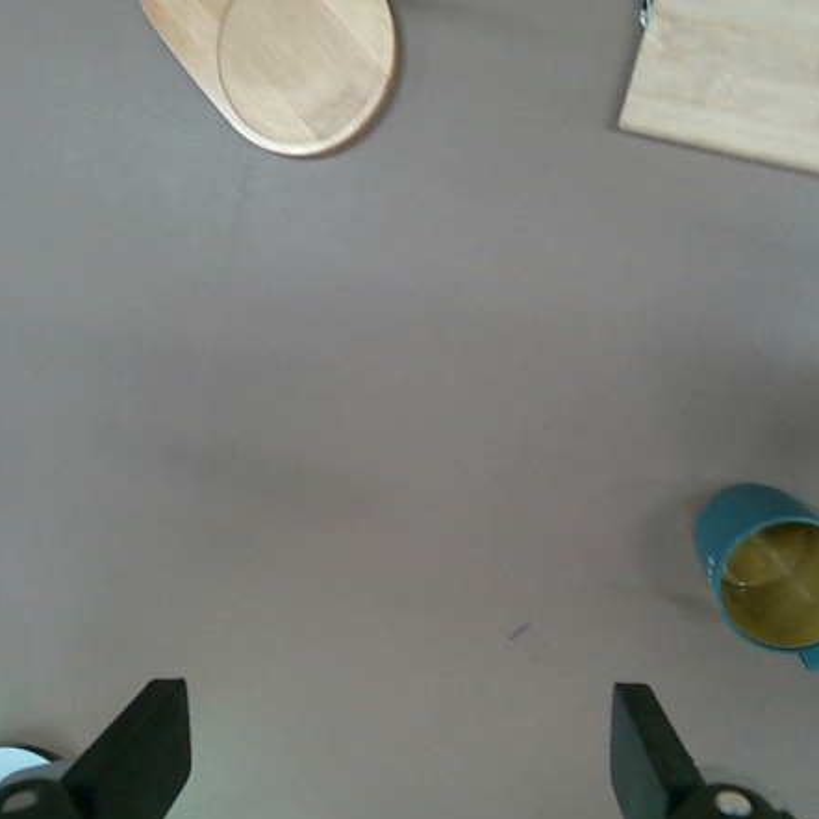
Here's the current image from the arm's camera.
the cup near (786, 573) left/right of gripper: right
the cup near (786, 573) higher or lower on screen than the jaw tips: higher
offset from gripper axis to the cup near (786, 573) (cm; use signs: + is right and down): [23.6, 4.5]
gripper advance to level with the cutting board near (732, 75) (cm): 30.2
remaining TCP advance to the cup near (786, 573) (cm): 30.6
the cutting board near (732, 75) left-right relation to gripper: right
